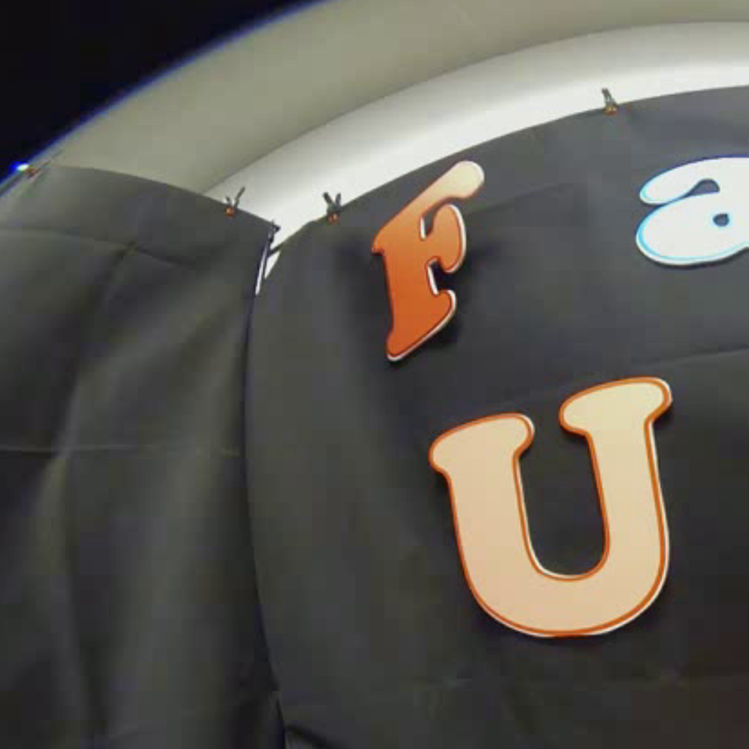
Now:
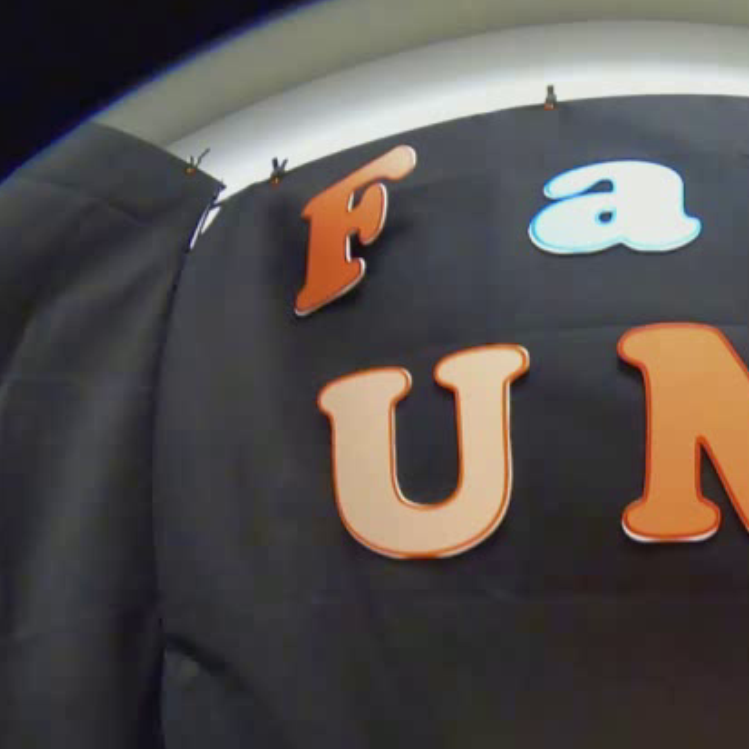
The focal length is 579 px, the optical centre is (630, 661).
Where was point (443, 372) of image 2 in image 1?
[570, 415]
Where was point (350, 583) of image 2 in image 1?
[491, 666]
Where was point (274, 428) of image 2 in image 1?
[382, 492]
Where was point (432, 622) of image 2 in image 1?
[590, 710]
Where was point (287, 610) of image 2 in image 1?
[420, 696]
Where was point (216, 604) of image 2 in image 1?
[338, 690]
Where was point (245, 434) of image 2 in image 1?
[350, 500]
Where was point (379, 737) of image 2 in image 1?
out of view
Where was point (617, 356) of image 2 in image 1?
out of view
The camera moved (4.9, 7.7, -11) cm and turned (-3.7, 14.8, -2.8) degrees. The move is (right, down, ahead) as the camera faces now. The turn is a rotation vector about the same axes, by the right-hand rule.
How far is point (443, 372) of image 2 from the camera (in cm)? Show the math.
In image 1: (570, 415)
Lens distortion: too large to triangulate
Depth by eye ≈ 67.0 cm
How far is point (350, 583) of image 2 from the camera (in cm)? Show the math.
In image 1: (491, 666)
Lens distortion: too large to triangulate
Depth by eye ≈ 75.6 cm
